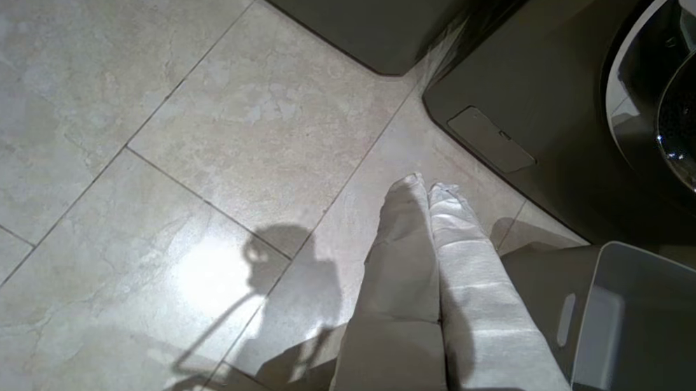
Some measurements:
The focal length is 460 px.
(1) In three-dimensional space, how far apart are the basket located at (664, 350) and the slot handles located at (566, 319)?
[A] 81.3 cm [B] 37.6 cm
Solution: [B]
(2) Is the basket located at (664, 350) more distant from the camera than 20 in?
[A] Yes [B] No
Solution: [A]
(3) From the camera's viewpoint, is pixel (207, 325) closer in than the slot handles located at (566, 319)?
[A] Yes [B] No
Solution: [B]
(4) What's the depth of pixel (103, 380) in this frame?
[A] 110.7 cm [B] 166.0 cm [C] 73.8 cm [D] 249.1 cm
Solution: [C]
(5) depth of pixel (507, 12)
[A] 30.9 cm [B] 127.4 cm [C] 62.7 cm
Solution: [C]
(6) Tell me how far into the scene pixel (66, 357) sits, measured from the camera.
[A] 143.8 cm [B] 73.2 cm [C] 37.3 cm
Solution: [B]
